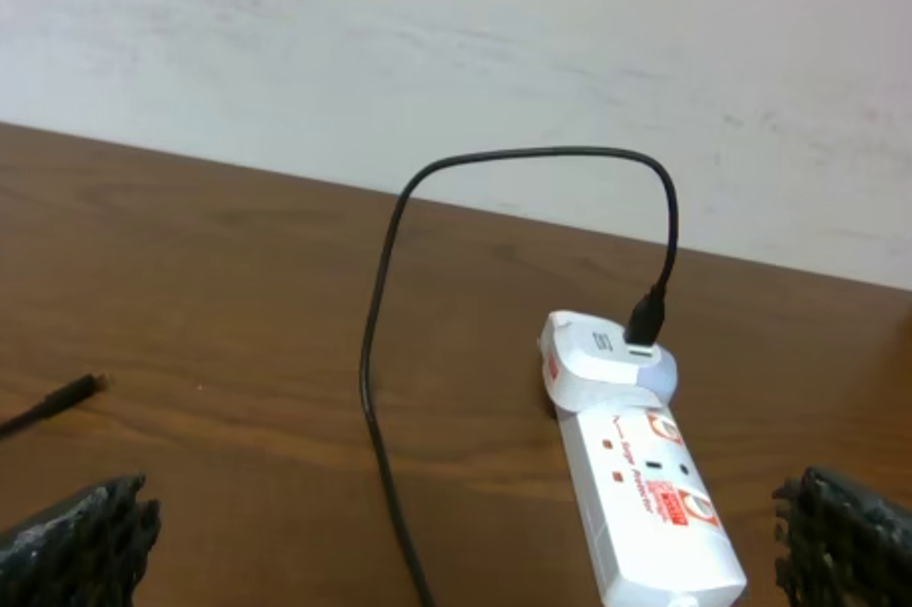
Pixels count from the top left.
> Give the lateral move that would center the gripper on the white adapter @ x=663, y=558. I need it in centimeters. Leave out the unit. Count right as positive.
+9.2
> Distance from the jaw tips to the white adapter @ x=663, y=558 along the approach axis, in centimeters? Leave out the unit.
13.9
